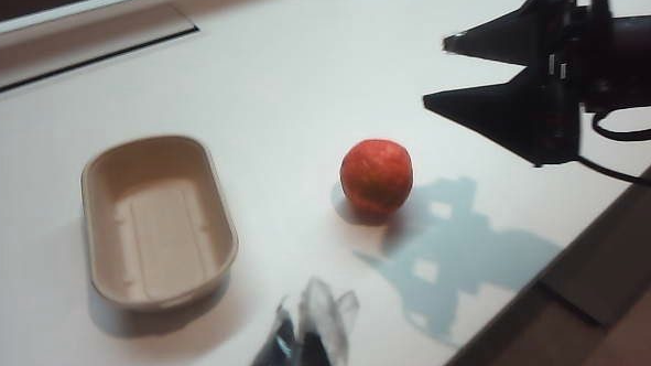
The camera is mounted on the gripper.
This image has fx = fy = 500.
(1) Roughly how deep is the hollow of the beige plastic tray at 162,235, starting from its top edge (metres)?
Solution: 0.048
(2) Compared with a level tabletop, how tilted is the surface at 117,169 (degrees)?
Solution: 72
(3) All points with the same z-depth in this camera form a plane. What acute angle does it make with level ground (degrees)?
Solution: 43
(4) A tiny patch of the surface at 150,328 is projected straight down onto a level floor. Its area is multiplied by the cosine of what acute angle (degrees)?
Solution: 0
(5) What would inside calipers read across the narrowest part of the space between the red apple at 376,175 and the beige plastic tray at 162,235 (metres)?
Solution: 0.109
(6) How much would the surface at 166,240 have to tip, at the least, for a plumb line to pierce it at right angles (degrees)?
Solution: 1
